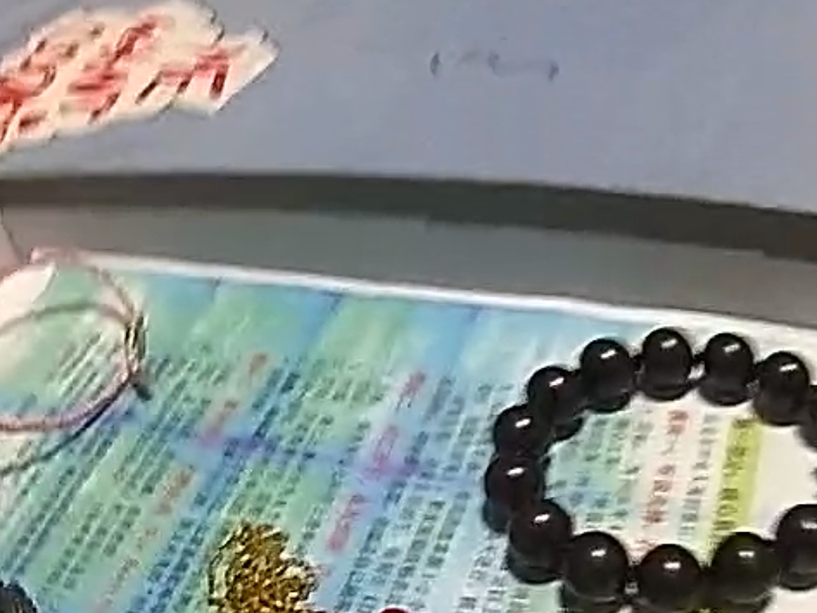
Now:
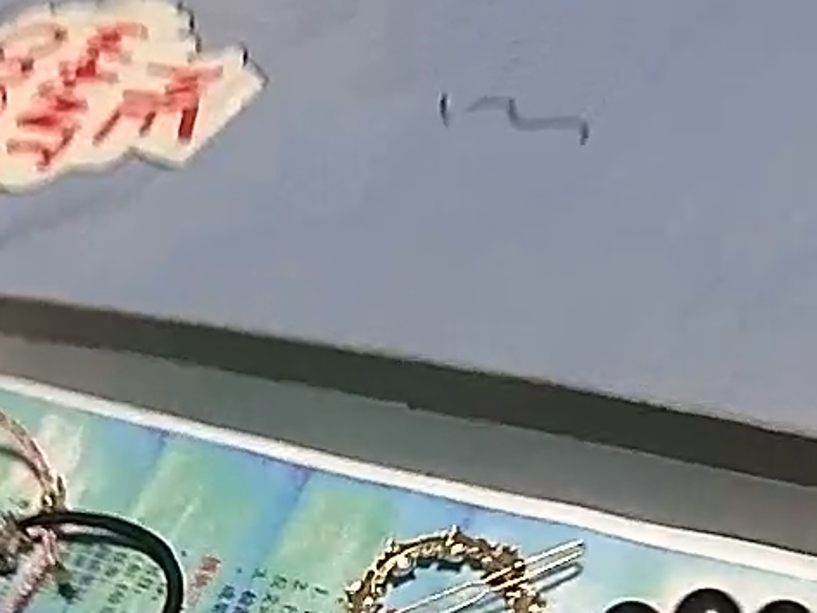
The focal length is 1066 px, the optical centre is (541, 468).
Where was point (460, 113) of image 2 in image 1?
[449, 65]
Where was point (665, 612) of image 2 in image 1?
[632, 346]
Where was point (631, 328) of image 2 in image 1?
hidden
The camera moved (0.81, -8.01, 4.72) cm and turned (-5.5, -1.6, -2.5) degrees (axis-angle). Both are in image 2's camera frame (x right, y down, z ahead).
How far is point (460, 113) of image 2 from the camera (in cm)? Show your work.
Match in image 1: (449, 65)
Lens distortion: too large to triangulate
Estimated depth ≈ 32.9 cm
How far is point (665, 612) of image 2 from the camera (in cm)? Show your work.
Match in image 1: (632, 346)
Lens distortion: small
With the camera's turn undone = (632, 346) rotated by (5.5, 1.6, 2.5) degrees = (671, 245)
Parallax in y = 245 - 612 = -367 px
Pixels from centre = 245 - 468 = -223 px
Depth = (focal length × move down - pixels from centre × move ahead) / parallax = (1066 × (-8.01) - (-223) × 4.72) / (-367) = (-8538.66 - (-1052.56)) / (-367) = -7486.1 / (-367) = 20.4 cm
